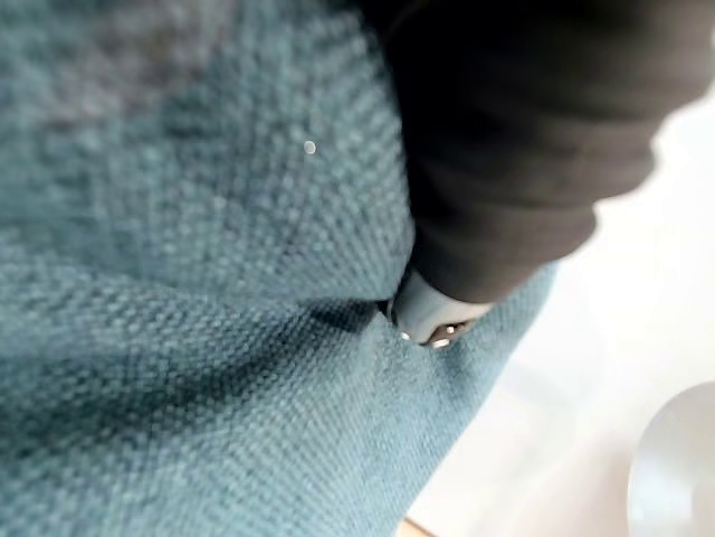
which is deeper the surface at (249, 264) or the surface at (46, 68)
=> The surface at (249, 264) is more distant.
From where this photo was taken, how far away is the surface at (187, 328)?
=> 6.7 centimetres from the camera.
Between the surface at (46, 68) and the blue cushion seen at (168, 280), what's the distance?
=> The distance is about 3.4 centimetres.
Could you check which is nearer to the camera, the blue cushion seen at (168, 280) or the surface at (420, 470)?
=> The blue cushion seen at (168, 280) sits closer.
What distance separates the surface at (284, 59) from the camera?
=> It's about 4.9 centimetres away.
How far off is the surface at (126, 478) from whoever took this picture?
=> Approximately 6.2 centimetres.
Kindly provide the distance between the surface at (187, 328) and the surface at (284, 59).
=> About 5.1 centimetres, straight-line.
